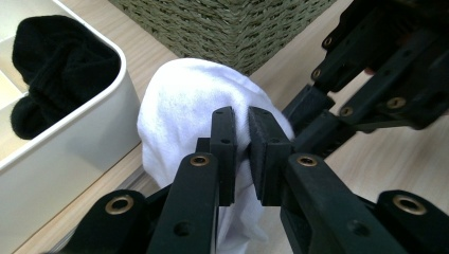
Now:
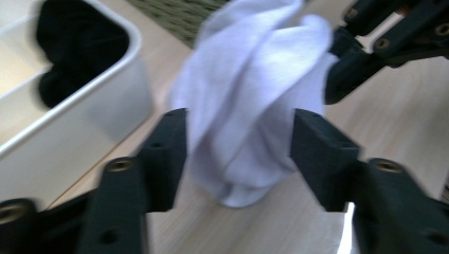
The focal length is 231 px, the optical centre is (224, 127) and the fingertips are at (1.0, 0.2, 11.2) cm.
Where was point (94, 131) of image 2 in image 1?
[77, 163]
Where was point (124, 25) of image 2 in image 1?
[115, 48]
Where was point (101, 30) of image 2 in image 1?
[90, 51]
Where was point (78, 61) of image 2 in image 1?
[63, 86]
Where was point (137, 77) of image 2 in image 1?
[124, 105]
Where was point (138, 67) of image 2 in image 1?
[127, 93]
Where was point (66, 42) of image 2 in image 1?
[49, 65]
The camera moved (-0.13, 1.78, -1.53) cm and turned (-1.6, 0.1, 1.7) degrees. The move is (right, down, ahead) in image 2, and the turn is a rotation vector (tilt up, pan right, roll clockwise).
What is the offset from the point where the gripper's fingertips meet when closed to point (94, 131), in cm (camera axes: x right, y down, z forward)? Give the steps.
Match in image 1: (77, 163)
Lens distortion: small
With the camera's turn undone = (77, 163) rotated by (1.6, -0.1, -1.7) degrees = (78, 161)
Parallax in y = 161 - 131 = 30 px
Pixels from centre = 161 - 127 = 34 px
Depth = (focal length × move down - pixels from centre × move ahead) / parallax = (231 × 1.78 - 34 × (-1.53)) / 30 = (411.18 - (-52.02)) / 30 = 463.2 / 30 = 15.4 cm
Right of the camera = (x - centre x) × depth / focal length = (94 - 224) × 15.4 / 231 = -8.7 cm
Down from the camera = (y - centre y) × depth / focal length = (131 - 127) × 15.4 / 231 = 0.3 cm
Offset = (right, down, depth) - fingertips = (-8.7, 0.3, 15.4) - (1.0, 0.2, 11.2) = (-9.7, 0.1, 4.2) cm
Between the fingers? no
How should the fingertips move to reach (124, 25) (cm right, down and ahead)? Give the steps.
Match in image 1: (115, 48)
Lens distortion: small
With the camera's turn undone = (115, 48) rotated by (1.6, -0.1, -1.7) degrees = (111, 44)
Parallax in y = 44 - 25 = 19 px
Pixels from centre = 44 - 127 = -83 px
Depth = (focal length × move down - pixels from centre × move ahead) / parallax = (231 × 1.78 - (-83) × (-1.53)) / 19 = (411.18 - 126.99) / 19 = 284.19 / 19 = 15.0 cm
Right of the camera = (x - centre x) × depth / focal length = (124 - 224) × 15.0 / 231 = -6.5 cm
Down from the camera = (y - centre y) × depth / focal length = (25 - 127) × 15.0 / 231 = -6.6 cm
Offset = (right, down, depth) - fingertips = (-6.5, -6.6, 15.0) - (1.0, 0.2, 11.2) = (-7.5, -6.8, 3.8) cm
Between the fingers? no
